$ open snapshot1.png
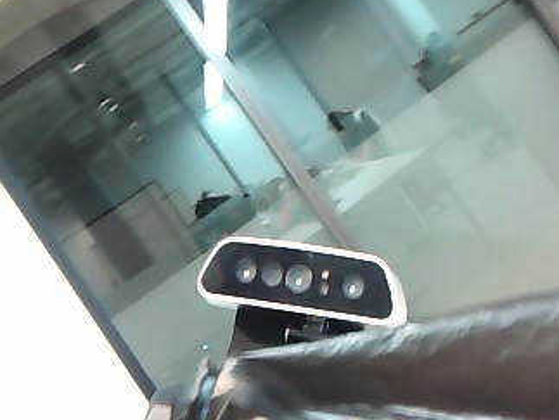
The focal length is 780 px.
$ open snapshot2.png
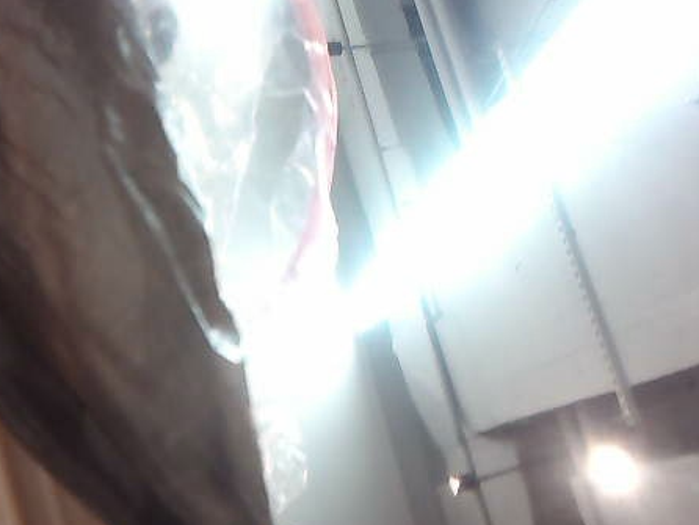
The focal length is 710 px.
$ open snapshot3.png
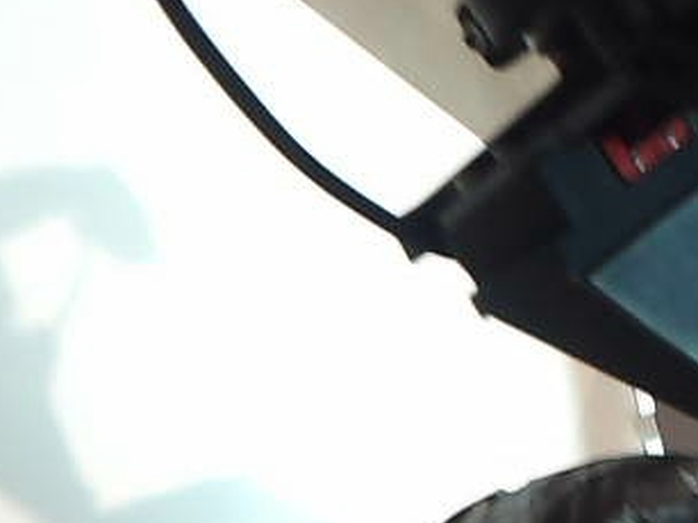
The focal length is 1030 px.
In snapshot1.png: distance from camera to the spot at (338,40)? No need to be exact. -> Looks like 3.6 metres.
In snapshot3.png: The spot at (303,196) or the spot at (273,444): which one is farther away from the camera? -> The spot at (303,196) lies farther out.
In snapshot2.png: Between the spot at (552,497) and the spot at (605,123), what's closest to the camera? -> The spot at (605,123) is nearer the lens.
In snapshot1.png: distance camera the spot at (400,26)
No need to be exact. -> Its depth is about 3.5 metres.
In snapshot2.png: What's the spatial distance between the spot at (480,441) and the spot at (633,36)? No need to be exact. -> Around 2.7 metres.
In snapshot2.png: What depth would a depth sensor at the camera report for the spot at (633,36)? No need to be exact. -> 2.4 metres, roughly.
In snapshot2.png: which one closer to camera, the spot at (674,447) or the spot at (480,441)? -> That's the spot at (674,447).
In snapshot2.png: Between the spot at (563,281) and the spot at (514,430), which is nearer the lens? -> I'd say the spot at (563,281).
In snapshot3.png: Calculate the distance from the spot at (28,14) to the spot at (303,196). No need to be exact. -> I'd say 0.2 metres.
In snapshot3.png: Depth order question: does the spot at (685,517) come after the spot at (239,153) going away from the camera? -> nope
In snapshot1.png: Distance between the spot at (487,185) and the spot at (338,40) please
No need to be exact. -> roughly 1.1 metres
